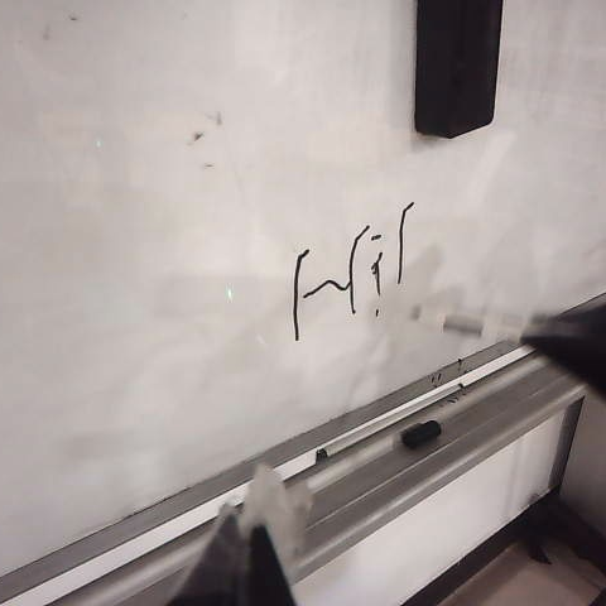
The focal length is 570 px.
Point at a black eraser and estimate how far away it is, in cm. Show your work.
Position in the image: (458, 65)
Edges: (414, 68), (496, 69)
Size in the image = sqrt((496 - 414)^2 + (69 - 68)^2) = 82 px
Actual size: about 5.3 cm
Depth = focal length * actual size / size in the image = 570 * 5.3 / 82 = 36.8 cm
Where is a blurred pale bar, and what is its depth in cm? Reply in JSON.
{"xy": [465, 323], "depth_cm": 41.6}
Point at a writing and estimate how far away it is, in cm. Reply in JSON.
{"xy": [350, 278], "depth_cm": 39.9}
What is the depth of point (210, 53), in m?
0.277
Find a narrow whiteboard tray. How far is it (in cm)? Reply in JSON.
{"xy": [437, 456], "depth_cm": 46.9}
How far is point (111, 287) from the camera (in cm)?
29.1
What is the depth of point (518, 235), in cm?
51.4
